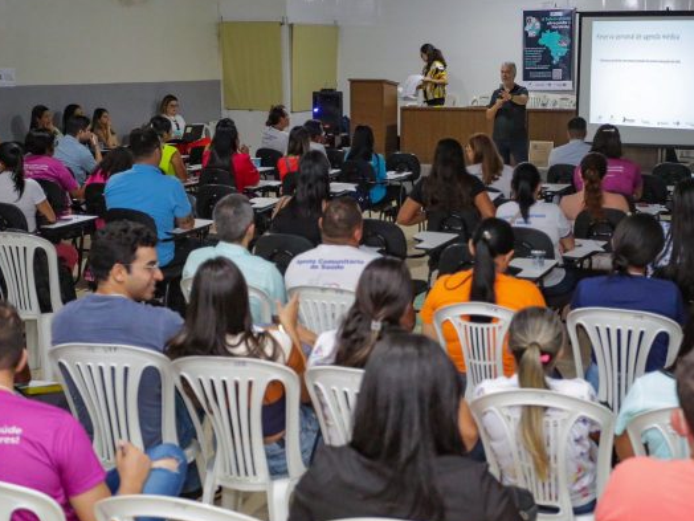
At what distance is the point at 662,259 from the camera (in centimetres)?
471

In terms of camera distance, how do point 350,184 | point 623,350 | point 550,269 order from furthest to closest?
1. point 350,184
2. point 550,269
3. point 623,350

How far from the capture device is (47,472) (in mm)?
2331

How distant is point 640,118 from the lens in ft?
36.4

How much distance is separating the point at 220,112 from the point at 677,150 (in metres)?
7.15

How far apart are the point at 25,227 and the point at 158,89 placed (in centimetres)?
772

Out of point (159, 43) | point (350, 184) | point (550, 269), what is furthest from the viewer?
point (159, 43)

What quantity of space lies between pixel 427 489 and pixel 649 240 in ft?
7.66

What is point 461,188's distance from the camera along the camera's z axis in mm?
6708

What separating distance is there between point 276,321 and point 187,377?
1.03 metres

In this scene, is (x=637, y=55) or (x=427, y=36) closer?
(x=637, y=55)

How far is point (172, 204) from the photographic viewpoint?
636 centimetres

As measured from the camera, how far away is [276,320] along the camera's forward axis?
14.0ft

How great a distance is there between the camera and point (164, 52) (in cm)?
1394

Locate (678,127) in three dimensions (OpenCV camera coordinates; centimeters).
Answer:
(385, -154, 1084)

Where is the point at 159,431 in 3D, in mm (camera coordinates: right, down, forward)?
(-677, 619, 3486)

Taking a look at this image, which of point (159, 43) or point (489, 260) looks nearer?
point (489, 260)

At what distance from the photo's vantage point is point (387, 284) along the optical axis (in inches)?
129

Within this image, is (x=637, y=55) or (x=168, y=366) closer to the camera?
(x=168, y=366)

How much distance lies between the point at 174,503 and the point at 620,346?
2331mm

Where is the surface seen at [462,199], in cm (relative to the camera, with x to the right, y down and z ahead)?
(82, -43, 671)

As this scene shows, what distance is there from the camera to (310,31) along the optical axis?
15.4 meters

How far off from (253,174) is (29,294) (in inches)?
147
